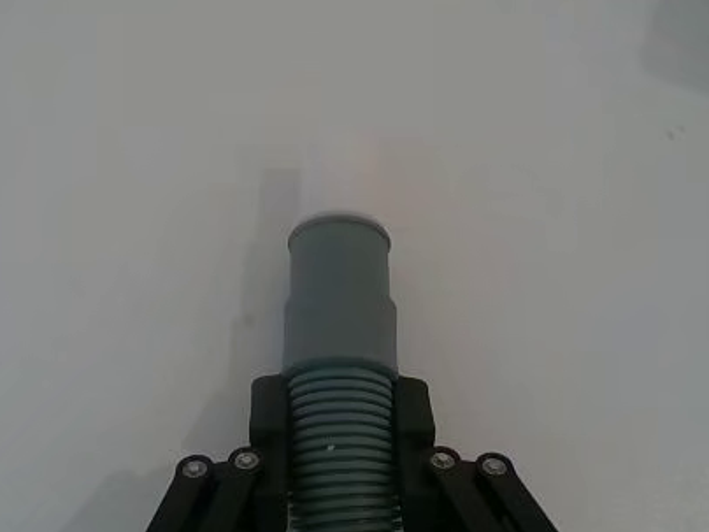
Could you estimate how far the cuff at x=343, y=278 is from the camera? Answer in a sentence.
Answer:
Looking through the camera, the cuff at x=343, y=278 is about 16.1 cm away.
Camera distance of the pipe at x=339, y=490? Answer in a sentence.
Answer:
From the lens, the pipe at x=339, y=490 is about 13.8 cm away.
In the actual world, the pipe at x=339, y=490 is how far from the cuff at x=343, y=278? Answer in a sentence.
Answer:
The 3D distance between the pipe at x=339, y=490 and the cuff at x=343, y=278 comes to 4.9 cm.
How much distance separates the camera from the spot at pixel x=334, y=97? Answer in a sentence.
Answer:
The spot at pixel x=334, y=97 appears at a camera distance of 19.3 cm.
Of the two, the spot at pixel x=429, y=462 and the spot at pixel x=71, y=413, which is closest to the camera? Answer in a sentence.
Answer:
From the camera's viewpoint, the closer of the spot at pixel x=429, y=462 and the spot at pixel x=71, y=413 is the spot at pixel x=429, y=462.
